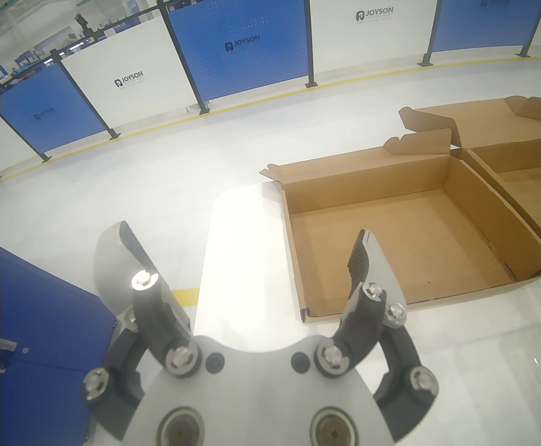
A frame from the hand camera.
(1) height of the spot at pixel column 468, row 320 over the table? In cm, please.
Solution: Measured up from the table, the spot at pixel column 468, row 320 is at 0.0 centimeters.
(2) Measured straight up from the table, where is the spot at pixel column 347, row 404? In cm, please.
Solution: Relative to the table, the height of the spot at pixel column 347, row 404 is 24.6 centimeters.
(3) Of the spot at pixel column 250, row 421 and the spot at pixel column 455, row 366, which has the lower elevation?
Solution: Of the spot at pixel column 250, row 421 and the spot at pixel column 455, row 366, the spot at pixel column 455, row 366 is lower.
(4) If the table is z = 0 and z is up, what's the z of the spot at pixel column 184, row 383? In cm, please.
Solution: The spot at pixel column 184, row 383 is 25.4 centimeters above the table.
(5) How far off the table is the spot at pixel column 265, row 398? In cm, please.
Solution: Relative to the table, the height of the spot at pixel column 265, row 398 is 25.1 centimeters.
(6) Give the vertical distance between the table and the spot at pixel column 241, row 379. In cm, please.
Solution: The spot at pixel column 241, row 379 is 25.1 centimeters above the table.
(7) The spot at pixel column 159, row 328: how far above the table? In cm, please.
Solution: Relative to the table, the height of the spot at pixel column 159, row 328 is 25.2 centimeters.
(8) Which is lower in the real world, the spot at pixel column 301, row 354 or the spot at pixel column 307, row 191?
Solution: Of the spot at pixel column 301, row 354 and the spot at pixel column 307, row 191, the spot at pixel column 307, row 191 is lower.
